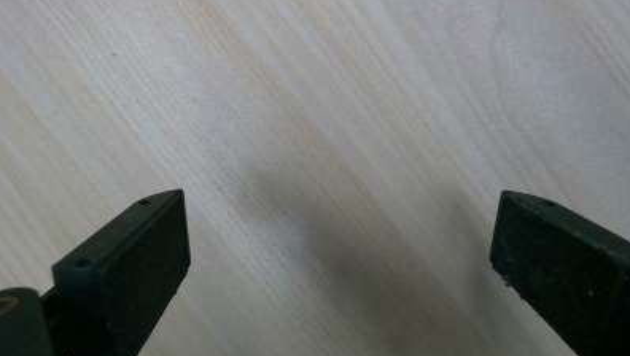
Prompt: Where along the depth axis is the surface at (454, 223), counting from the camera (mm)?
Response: 116 mm from the camera.

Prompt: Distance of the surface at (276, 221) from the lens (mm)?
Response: 124 mm or so.

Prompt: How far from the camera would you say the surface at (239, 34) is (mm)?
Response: The camera is 117 mm from the surface at (239, 34).

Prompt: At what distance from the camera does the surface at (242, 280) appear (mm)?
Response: Estimated at 129 mm.

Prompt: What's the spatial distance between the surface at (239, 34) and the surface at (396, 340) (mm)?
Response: They're about 121 mm apart.

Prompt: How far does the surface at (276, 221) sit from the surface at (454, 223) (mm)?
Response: Straight line: 61 mm.

